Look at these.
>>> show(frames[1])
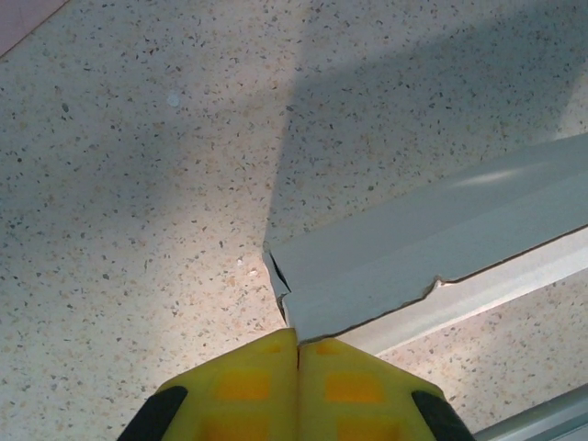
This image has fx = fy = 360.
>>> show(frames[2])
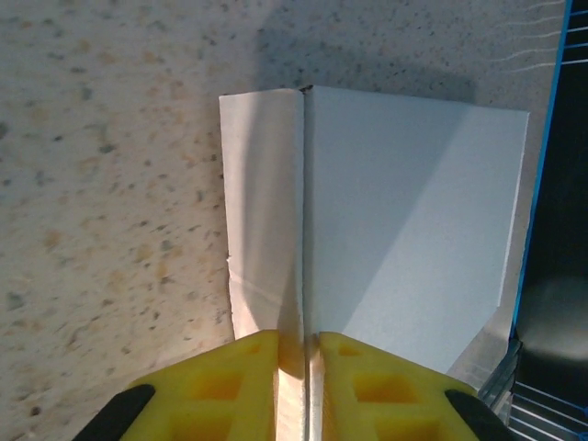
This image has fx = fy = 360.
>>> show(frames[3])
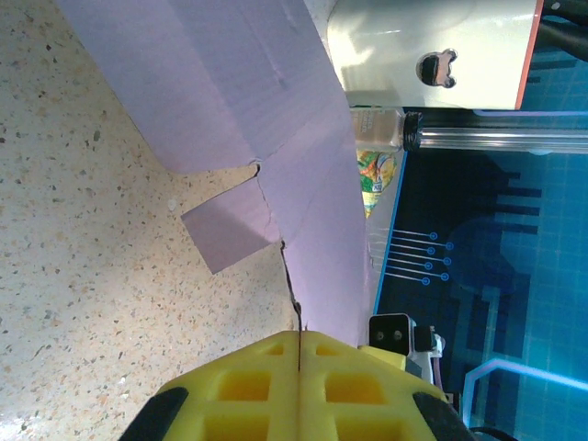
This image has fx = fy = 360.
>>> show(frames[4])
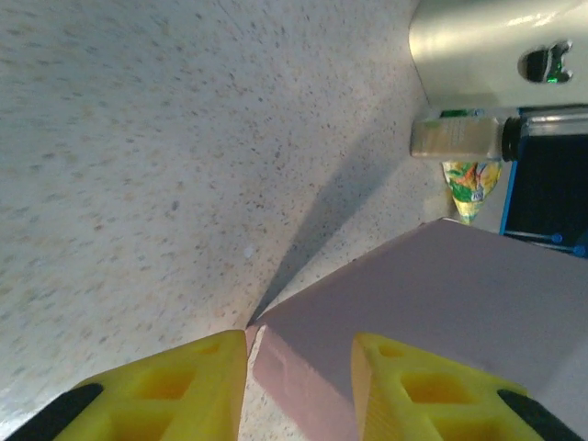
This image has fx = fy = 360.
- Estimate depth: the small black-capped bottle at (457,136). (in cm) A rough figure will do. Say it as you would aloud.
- thirty-six centimetres
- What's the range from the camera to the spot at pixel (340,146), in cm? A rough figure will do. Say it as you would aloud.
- thirty-one centimetres
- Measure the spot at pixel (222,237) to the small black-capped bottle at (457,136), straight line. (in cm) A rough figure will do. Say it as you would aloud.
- twenty-seven centimetres
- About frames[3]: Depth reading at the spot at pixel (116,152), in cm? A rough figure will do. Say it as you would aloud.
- nineteen centimetres
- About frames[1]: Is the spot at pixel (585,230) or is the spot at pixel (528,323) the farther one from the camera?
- the spot at pixel (528,323)
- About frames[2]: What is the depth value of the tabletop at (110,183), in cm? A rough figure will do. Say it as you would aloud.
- eight centimetres
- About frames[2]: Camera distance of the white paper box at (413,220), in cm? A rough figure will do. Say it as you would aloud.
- twelve centimetres
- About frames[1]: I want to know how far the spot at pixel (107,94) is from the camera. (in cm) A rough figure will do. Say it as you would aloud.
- twenty-two centimetres
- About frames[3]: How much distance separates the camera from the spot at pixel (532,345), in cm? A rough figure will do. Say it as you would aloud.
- seventy-two centimetres
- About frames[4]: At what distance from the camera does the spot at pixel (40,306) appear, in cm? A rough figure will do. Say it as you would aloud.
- sixteen centimetres
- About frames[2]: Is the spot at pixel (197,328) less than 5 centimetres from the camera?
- nope
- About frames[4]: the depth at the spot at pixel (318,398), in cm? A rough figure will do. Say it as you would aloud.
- seventeen centimetres
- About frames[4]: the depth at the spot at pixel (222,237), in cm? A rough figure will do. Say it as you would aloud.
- twenty-three centimetres
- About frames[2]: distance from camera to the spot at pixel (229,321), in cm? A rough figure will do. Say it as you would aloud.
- eleven centimetres
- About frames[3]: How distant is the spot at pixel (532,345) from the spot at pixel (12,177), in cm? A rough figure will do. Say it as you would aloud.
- eighty-seven centimetres
